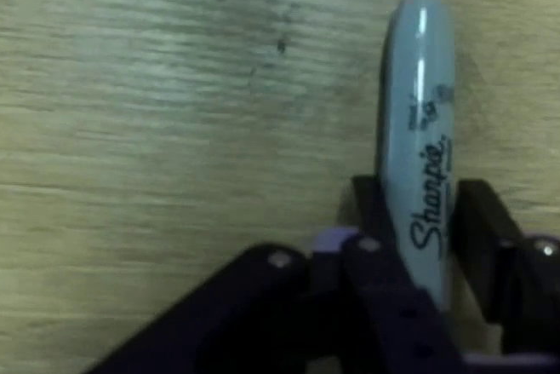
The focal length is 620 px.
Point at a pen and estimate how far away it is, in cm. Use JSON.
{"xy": [419, 101], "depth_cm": 16.7}
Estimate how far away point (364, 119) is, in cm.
19.0
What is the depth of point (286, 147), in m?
0.19
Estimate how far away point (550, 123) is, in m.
0.20
